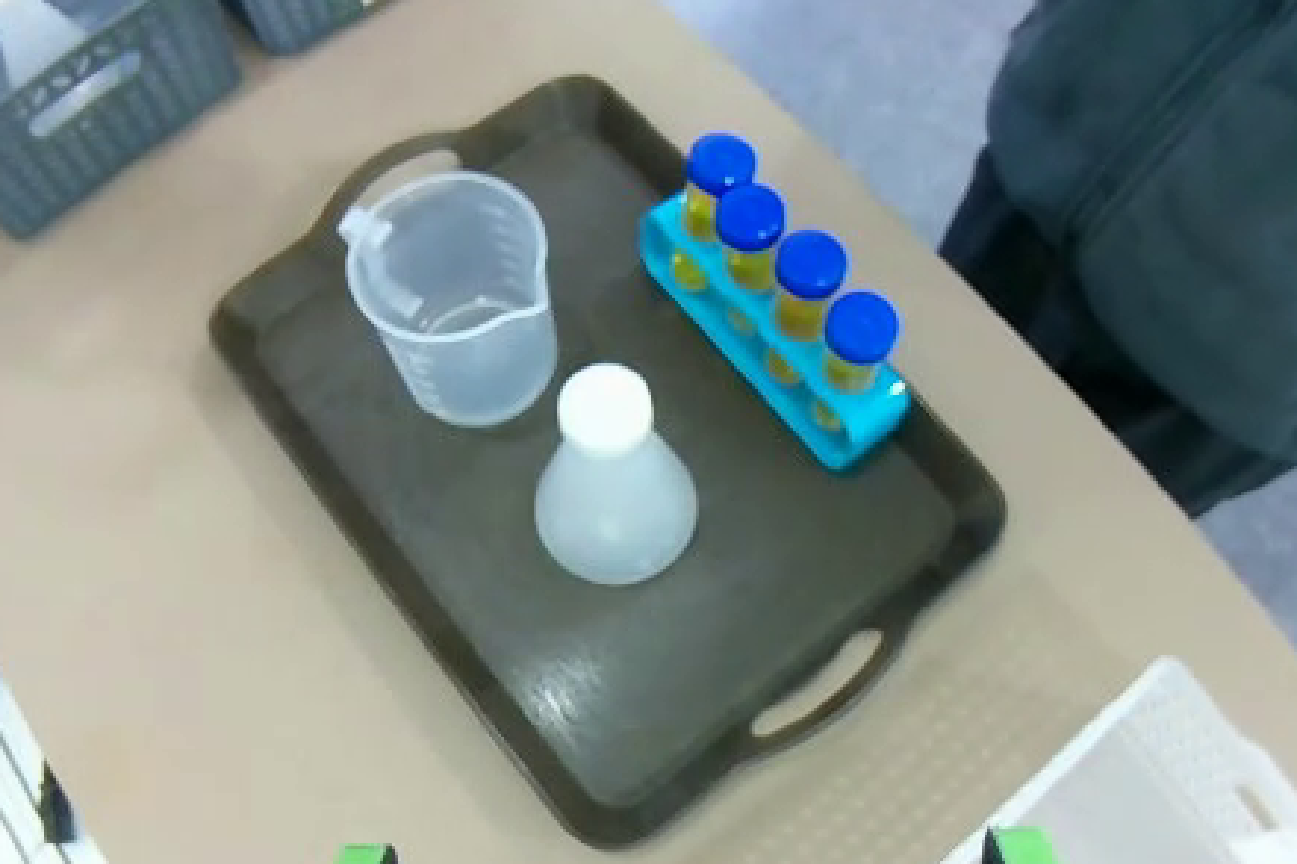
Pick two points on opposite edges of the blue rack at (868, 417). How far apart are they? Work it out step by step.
Actual span ≈ 17.8 cm
Opposite edges: (651, 209), (882, 440)
Span in the image = √((882 − 651)² + (440 − 209)²) = 327 px
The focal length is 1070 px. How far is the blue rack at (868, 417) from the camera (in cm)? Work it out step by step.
Distance = focal length × actual span ÷ span in the image = 1070 × 17.8 ÷ 327 = 58.2 cm
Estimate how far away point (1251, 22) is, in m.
0.43
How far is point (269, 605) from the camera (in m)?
0.56
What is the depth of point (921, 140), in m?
1.73
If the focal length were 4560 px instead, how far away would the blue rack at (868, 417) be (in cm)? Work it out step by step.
Distance = focal length × actual span ÷ span in the image = 4560 × 17.8 ÷ 327 = 248.2 cm
